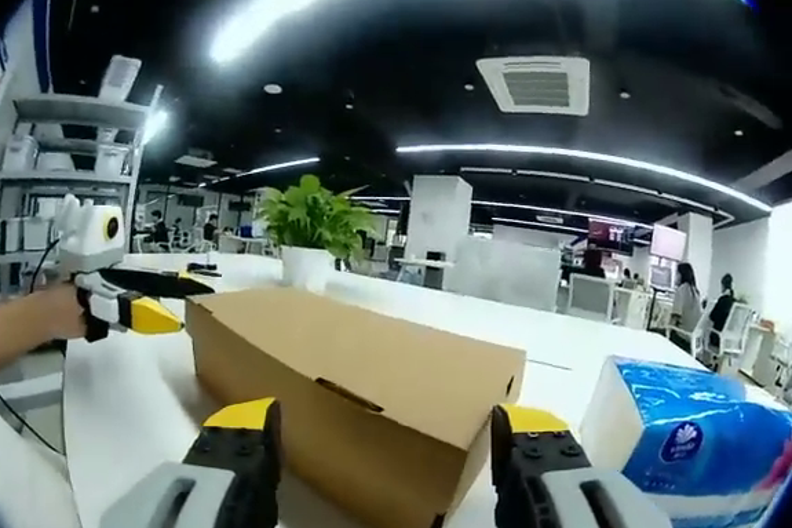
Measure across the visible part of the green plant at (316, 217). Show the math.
True size ≈ 17.2 cm
Opposite edges: (310, 247), (323, 188)
Size in the image = √((323 − 310)² + (247 − 188)²) = 60 px
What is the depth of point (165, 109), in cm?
267.1
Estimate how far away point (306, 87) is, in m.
2.657
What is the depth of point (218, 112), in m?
3.067
